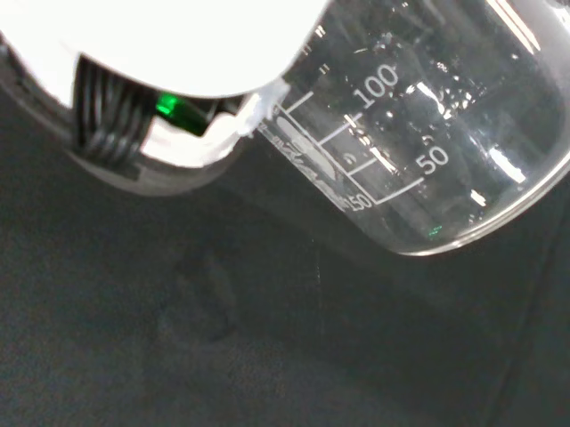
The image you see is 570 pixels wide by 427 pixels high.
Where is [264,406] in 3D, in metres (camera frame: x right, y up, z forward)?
(-0.012, -0.102, 0.288)

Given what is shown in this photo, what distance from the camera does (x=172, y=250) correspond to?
270 mm

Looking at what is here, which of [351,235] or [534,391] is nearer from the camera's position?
[351,235]

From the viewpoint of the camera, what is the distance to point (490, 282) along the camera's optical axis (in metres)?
0.355

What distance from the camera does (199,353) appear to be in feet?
0.901

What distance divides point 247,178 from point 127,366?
0.109 meters

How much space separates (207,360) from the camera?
276mm

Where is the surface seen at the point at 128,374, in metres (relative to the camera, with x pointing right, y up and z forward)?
(-0.075, -0.077, 0.260)

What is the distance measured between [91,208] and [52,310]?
4.9 centimetres

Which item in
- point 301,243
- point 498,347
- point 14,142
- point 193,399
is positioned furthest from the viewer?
point 498,347

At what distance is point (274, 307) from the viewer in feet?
0.958

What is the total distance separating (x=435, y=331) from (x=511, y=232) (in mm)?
87

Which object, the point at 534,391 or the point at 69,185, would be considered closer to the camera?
the point at 69,185

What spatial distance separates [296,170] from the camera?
297 mm

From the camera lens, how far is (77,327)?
9.89 inches

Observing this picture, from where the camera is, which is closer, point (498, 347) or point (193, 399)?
point (193, 399)

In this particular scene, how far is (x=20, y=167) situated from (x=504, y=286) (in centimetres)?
29.3

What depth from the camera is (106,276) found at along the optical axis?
10.10 inches

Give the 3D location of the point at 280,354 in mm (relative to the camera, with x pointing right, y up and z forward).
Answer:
(-4, -76, 293)

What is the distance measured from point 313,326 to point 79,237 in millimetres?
131

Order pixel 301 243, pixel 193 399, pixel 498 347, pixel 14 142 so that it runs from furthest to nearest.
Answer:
pixel 498 347, pixel 301 243, pixel 193 399, pixel 14 142

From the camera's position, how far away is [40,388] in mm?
244

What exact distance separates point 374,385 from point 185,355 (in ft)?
0.376
